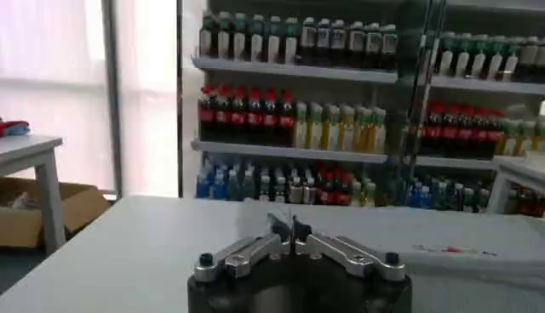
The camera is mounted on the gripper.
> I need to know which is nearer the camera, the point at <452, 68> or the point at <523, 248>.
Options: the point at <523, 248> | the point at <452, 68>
the point at <523, 248>
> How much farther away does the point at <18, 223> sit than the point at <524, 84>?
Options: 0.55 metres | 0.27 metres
0.27 metres
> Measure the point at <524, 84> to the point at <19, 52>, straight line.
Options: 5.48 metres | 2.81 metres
2.81 metres
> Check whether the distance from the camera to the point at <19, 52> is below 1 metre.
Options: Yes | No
No
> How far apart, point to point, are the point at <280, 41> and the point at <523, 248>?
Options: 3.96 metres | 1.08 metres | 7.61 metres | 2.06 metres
1.08 metres
